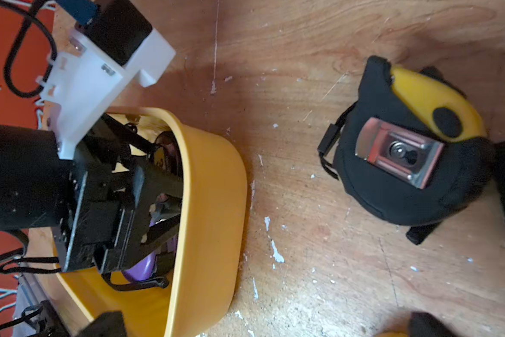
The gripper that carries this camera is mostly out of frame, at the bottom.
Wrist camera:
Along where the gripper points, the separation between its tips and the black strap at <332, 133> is 8.7 centimetres.
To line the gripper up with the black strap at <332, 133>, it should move 3.3 centimetres right and 3.2 centimetres up.
